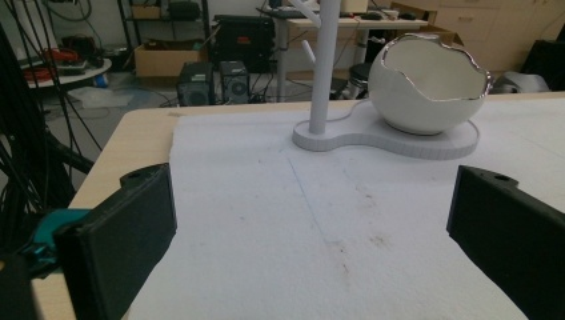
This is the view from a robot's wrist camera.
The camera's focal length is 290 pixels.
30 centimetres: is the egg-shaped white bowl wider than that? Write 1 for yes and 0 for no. 0
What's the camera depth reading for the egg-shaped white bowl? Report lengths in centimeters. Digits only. 39.6
